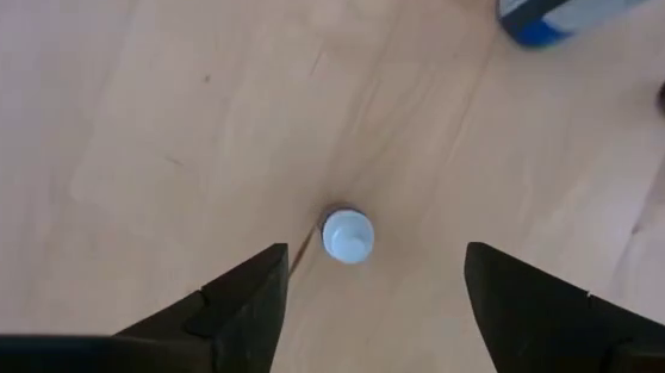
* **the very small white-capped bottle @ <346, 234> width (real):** 18 mm.
